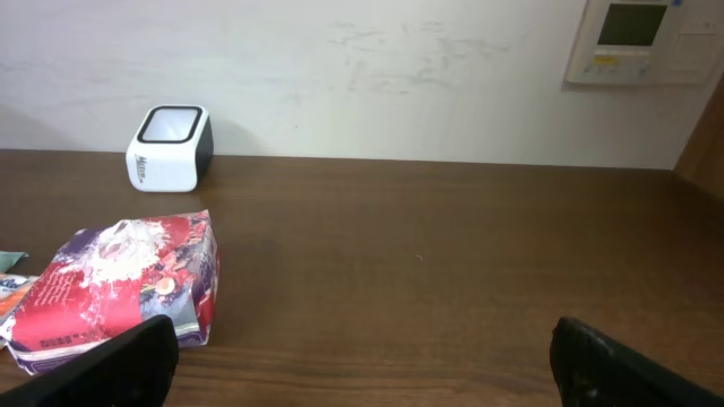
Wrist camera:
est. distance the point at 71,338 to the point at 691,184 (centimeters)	84
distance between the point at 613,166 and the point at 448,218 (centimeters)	40
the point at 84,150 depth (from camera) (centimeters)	62
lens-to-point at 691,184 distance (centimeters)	60
